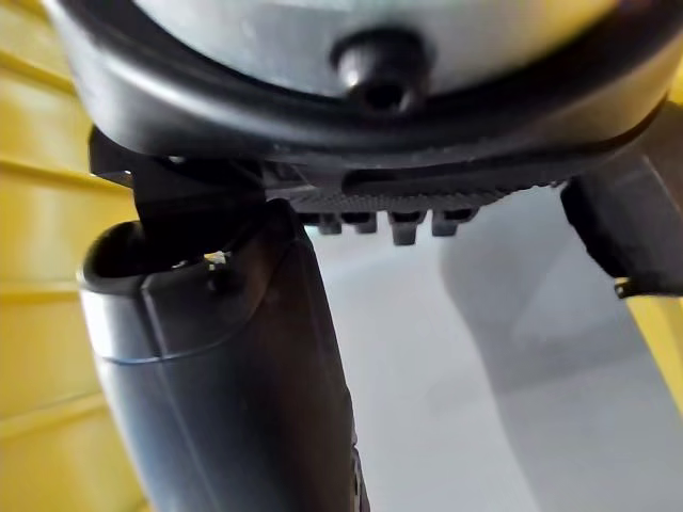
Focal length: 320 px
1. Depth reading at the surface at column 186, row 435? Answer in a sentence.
The surface at column 186, row 435 appears at a camera distance of 6.0 cm.
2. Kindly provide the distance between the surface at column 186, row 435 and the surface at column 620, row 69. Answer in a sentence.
A straight line from the surface at column 186, row 435 to the surface at column 620, row 69 would be 9.9 cm long.
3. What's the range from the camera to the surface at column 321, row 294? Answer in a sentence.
The z-distance from the camera to the surface at column 321, row 294 is 8.0 cm.
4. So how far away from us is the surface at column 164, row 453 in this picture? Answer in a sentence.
The image puts the surface at column 164, row 453 at a depth of 6.2 cm.
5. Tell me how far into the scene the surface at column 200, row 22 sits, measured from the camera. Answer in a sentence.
From where the picture was taken, the surface at column 200, row 22 is about 4.8 cm away.
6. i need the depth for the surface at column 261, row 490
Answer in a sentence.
In camera coordinates, the surface at column 261, row 490 has a depth of 6.6 cm.
